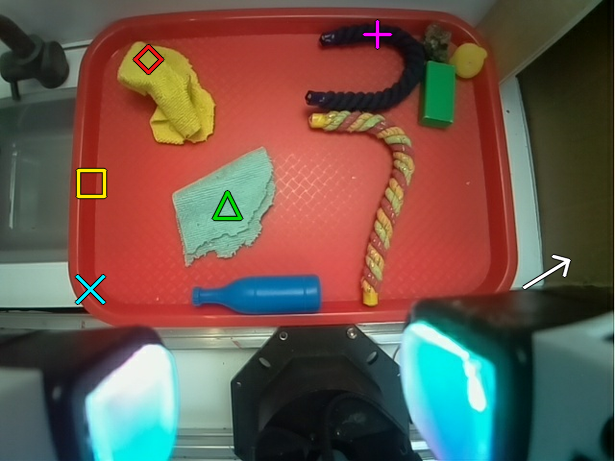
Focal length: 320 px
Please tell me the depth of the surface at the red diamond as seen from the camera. About 26.1 centimeters.
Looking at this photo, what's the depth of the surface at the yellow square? Close to 28.8 centimeters.
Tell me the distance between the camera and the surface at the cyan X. Maybe 27.6 centimeters.
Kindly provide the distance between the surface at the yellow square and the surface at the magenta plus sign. ~31.4 centimeters
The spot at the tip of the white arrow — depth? Roughly 28.5 centimeters.
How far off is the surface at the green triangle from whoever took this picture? I'd estimate 28.9 centimeters.
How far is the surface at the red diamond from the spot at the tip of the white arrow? Somewhere around 42.8 centimeters.
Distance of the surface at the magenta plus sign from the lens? Its depth is about 30.8 centimeters.
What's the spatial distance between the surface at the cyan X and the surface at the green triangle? roughly 14.4 centimeters
